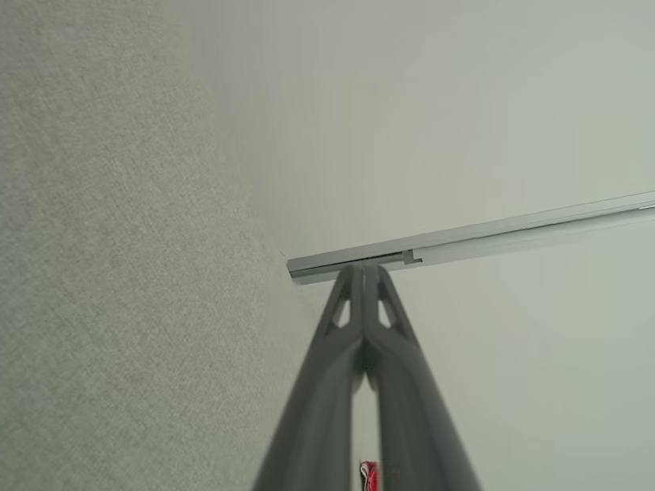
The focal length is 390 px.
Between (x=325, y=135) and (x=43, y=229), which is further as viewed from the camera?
(x=325, y=135)

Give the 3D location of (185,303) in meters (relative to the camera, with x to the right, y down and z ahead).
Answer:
(-0.091, 0.037, 0.264)

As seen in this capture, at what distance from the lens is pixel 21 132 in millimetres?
186

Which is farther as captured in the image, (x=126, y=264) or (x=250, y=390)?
(x=250, y=390)

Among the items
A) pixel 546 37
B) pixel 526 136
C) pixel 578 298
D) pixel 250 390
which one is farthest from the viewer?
pixel 578 298

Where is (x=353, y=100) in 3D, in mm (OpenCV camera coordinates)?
(45, -241, 647)

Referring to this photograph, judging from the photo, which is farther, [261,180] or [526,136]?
[261,180]

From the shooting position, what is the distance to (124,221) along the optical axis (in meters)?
0.23

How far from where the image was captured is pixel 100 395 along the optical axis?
0.638 feet

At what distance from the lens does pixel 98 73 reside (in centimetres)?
23.7

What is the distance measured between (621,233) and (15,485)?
2.709ft

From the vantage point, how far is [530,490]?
97.6 centimetres

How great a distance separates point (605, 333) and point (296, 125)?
733 millimetres

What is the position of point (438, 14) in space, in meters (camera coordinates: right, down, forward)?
(0.166, -0.347, 0.570)

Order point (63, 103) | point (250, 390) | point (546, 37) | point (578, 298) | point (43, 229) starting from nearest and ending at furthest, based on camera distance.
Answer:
1. point (43, 229)
2. point (63, 103)
3. point (250, 390)
4. point (546, 37)
5. point (578, 298)

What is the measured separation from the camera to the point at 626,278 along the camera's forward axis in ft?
2.23

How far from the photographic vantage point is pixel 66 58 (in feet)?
0.71

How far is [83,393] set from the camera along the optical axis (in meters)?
0.19

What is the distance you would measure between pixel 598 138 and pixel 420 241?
34.7 cm

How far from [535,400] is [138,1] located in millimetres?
981

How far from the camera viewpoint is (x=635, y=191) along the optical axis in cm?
61.4

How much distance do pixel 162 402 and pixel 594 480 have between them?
1131 mm

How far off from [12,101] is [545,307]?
821mm
